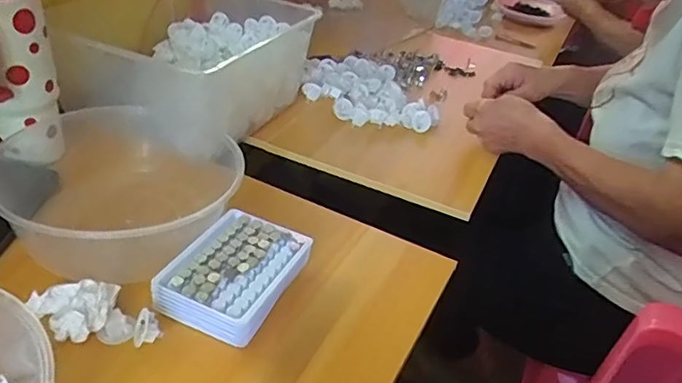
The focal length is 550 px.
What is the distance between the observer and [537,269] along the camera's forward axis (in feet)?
2.701

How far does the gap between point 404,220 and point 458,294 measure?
0.140 metres

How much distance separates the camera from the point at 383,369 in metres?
0.501

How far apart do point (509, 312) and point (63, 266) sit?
0.611m

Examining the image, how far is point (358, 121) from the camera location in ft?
2.812

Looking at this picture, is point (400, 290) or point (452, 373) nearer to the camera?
point (400, 290)

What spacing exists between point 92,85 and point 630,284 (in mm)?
748

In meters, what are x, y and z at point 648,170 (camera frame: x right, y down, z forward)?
(0.337, -0.023, 0.606)

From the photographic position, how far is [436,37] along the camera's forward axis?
4.257 ft

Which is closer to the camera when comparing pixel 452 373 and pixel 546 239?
pixel 546 239

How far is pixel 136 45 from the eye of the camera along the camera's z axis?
957 millimetres

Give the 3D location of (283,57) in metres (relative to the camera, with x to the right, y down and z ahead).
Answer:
(-0.092, -0.212, 0.873)

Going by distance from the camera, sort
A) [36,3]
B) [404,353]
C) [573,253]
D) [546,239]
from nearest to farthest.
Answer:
[404,353], [36,3], [573,253], [546,239]

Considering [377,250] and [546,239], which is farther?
[546,239]

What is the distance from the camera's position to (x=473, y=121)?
0.802 meters

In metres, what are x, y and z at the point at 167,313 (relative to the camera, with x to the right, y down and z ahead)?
(-0.156, 0.109, 0.495)

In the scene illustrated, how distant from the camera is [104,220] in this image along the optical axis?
2.029 ft

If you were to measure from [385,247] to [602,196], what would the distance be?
0.256 m

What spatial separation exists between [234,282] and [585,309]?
1.818 ft

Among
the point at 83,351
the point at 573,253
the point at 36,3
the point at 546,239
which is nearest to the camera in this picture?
the point at 83,351

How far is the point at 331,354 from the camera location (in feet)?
1.661

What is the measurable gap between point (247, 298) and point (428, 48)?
1.002 m

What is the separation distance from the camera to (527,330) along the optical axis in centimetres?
83.0
